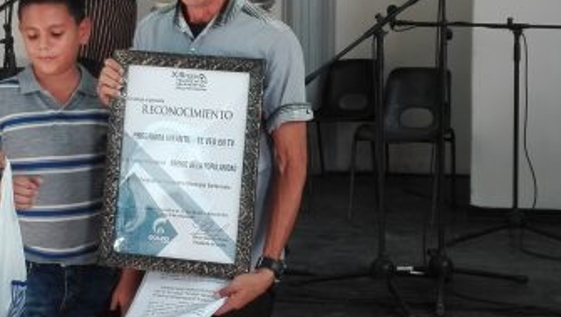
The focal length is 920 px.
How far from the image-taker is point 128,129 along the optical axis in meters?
1.99

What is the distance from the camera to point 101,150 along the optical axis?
2.14 metres

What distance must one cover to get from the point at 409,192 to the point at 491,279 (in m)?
2.18

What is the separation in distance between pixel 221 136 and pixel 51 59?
44 centimetres

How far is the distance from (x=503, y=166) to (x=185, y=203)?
139 inches

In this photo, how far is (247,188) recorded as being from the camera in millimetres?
1999

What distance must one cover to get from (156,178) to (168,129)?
0.36 ft

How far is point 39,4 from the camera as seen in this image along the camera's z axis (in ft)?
6.79

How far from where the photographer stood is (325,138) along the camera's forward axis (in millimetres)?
6503

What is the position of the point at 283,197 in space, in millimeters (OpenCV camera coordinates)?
(7, 87, 2108)

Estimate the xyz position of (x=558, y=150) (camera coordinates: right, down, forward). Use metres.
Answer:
(1.53, -0.05, 5.22)

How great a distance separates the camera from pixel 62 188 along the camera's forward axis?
2102mm

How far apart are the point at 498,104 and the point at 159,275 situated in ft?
11.5

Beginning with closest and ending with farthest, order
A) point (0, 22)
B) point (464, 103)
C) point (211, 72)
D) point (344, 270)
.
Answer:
point (211, 72)
point (344, 270)
point (0, 22)
point (464, 103)

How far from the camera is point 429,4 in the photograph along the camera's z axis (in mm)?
6336

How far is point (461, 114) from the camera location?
6.35 metres

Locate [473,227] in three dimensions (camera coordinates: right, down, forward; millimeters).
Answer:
(1011, 359, 4982)

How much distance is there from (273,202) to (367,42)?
454 cm

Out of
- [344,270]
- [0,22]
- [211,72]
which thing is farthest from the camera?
[0,22]

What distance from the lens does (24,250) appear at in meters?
2.10

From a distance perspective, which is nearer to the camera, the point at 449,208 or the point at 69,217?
the point at 69,217

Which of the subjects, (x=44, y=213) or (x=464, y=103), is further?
(x=464, y=103)
